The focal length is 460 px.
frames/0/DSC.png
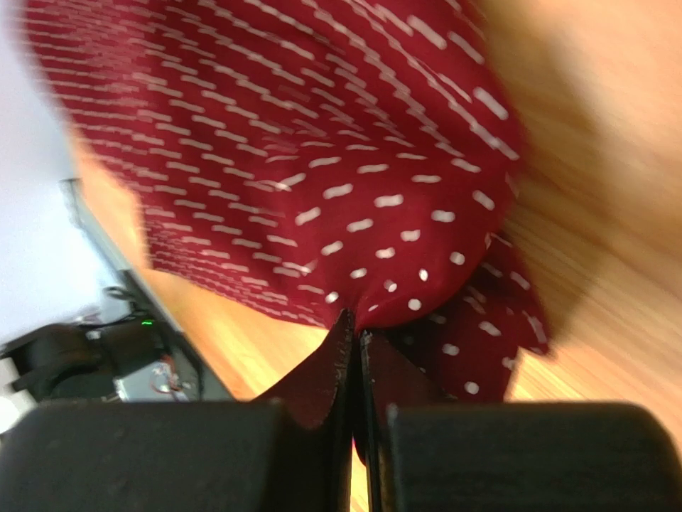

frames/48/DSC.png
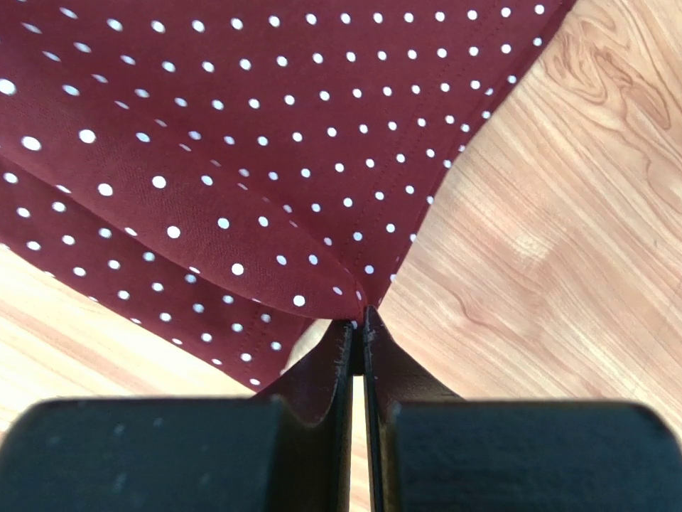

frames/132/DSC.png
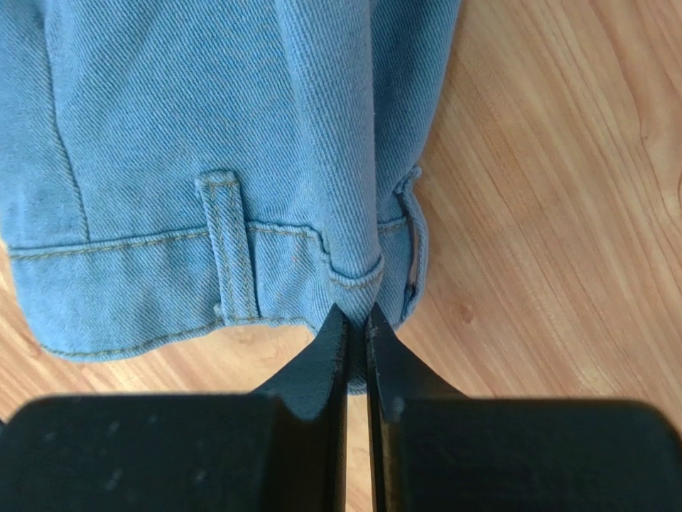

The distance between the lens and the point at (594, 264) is 18 cm.
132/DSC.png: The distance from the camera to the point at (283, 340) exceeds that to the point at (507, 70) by 6 cm.
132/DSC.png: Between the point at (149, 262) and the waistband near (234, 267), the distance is 4 cm.
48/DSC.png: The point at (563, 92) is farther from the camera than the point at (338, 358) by 10 cm.
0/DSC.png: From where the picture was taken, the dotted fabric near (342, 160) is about 16 cm away.
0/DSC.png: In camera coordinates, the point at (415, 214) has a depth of 13 cm.
